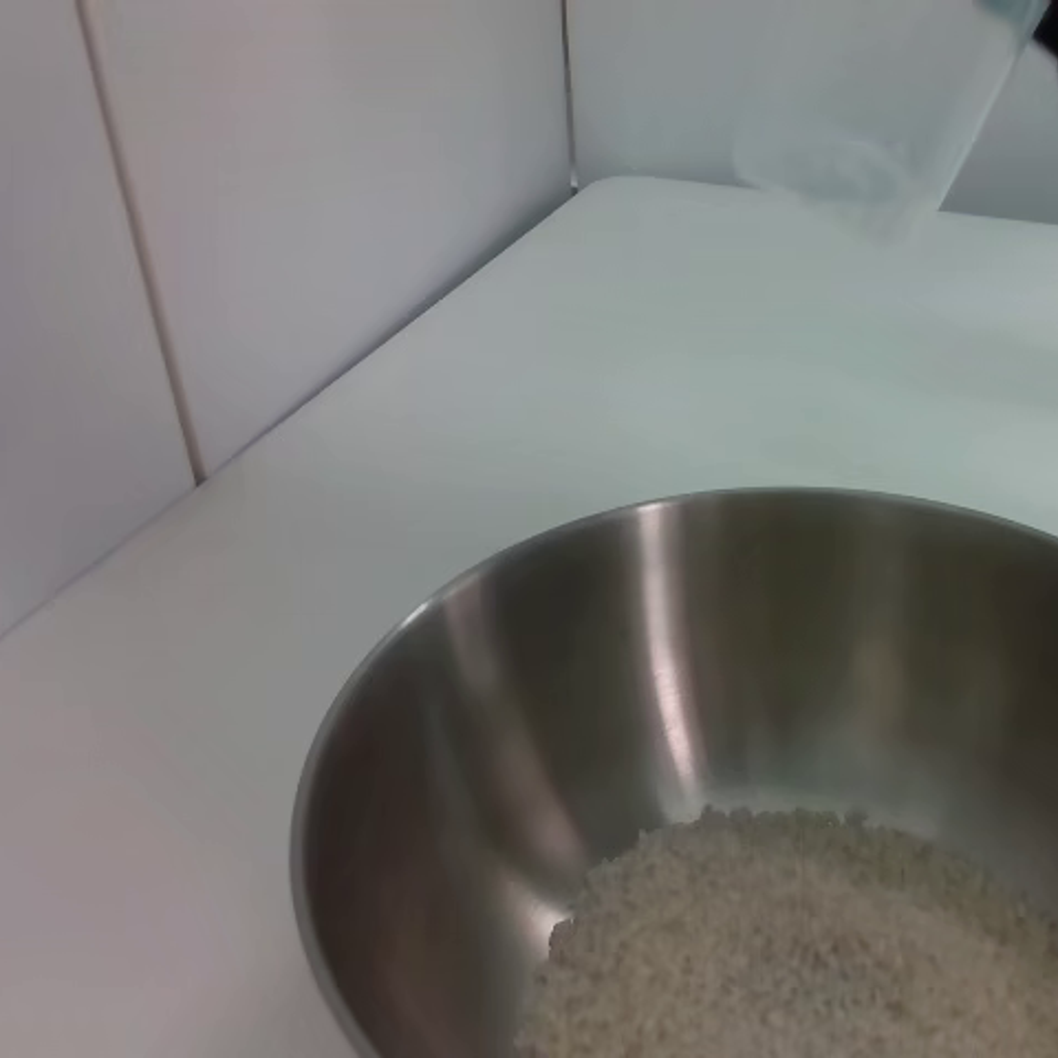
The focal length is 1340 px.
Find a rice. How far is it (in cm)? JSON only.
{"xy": [812, 937], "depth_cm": 35.8}
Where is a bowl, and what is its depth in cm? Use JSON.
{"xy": [713, 640], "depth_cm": 39.7}
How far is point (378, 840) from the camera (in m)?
0.31
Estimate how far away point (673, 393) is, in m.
0.61
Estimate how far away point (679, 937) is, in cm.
35.8
